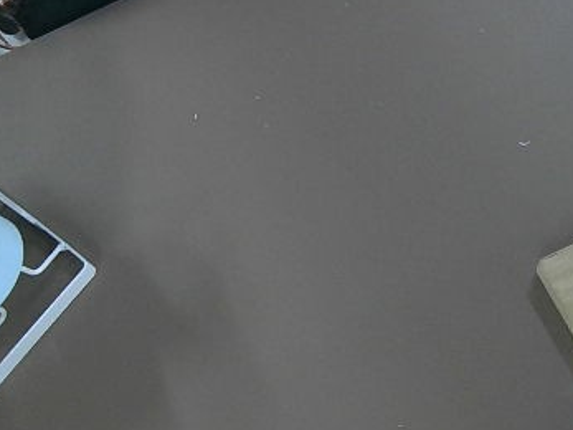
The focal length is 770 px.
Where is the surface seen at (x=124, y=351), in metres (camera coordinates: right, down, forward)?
(-0.104, 0.088, 0.506)

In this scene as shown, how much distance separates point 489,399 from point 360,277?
111mm

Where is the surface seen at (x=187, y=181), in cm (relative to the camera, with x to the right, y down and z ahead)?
(-6.8, -2.3, 54.5)

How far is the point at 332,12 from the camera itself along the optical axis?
0.57m

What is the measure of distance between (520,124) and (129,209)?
27.5 cm

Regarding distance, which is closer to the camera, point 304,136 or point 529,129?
point 529,129

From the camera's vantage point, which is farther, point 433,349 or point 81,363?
point 81,363

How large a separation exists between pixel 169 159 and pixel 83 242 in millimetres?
82

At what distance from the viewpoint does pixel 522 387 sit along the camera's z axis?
0.44 m

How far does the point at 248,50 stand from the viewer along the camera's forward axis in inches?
22.72

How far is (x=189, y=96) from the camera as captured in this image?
0.57 meters

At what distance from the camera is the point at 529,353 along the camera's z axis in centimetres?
44.8

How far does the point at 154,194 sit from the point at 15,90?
0.15 meters

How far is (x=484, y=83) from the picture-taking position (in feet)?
1.72

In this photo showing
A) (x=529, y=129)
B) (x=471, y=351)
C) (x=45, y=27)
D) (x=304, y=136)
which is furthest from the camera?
(x=45, y=27)

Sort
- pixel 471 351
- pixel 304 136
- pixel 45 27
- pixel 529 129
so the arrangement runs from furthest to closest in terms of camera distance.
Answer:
pixel 45 27 > pixel 304 136 > pixel 529 129 > pixel 471 351

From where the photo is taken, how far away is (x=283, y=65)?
1.855 ft

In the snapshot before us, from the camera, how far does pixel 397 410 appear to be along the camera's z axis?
0.45 meters

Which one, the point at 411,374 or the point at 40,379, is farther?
the point at 40,379

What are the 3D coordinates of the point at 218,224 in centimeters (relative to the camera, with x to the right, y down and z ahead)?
(-4.5, 0.6, 52.7)

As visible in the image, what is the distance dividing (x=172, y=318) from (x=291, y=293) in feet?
0.26

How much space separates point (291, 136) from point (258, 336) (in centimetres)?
14.3

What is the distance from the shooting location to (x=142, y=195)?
54.8cm
